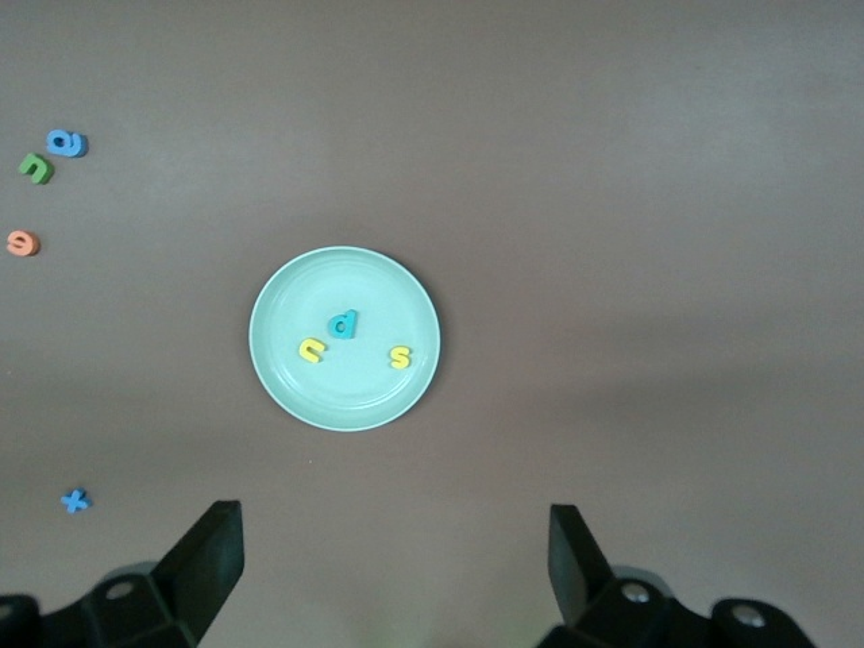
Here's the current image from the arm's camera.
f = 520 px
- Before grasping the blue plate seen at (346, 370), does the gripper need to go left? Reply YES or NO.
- YES
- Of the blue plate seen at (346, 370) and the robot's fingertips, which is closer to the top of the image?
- The blue plate seen at (346, 370).
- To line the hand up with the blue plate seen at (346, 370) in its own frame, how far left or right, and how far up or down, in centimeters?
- 8.3 centimeters to the left; 3.6 centimeters down.
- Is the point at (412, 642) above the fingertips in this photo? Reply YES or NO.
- NO.
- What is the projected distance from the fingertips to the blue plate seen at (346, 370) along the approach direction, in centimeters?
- About 40.9 centimeters.
